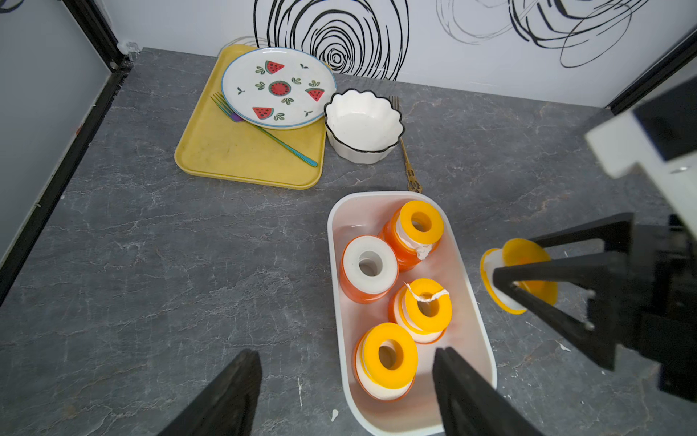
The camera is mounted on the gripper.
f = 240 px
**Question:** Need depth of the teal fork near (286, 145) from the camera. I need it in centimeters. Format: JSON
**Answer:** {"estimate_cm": 41.5}

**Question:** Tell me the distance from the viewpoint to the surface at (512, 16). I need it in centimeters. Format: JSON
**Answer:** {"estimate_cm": 48.8}

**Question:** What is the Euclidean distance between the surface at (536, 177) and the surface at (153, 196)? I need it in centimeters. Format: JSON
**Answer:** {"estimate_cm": 67.0}

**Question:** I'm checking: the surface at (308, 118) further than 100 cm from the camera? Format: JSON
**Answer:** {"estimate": false}

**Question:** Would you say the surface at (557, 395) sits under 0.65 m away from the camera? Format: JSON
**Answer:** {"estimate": true}

